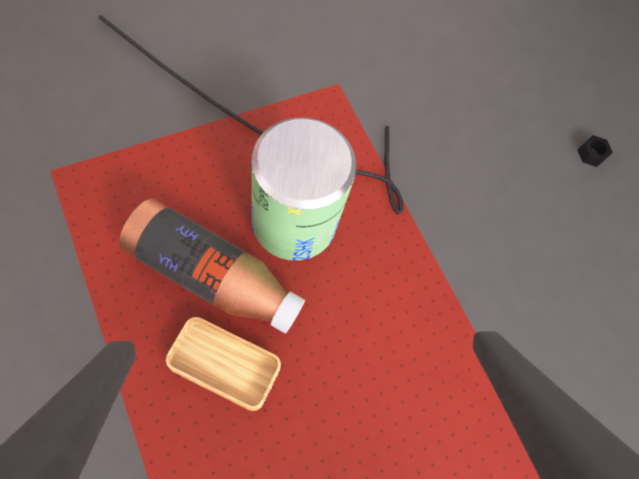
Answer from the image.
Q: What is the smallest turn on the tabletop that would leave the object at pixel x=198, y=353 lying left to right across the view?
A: about 25°
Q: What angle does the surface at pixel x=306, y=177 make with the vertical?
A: about 90°
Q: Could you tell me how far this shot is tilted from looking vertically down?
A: about 24°
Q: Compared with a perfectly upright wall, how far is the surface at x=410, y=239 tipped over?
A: about 90°
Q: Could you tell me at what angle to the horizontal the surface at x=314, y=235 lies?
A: about 90°
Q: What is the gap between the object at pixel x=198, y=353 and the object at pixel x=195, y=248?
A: about 12 millimetres
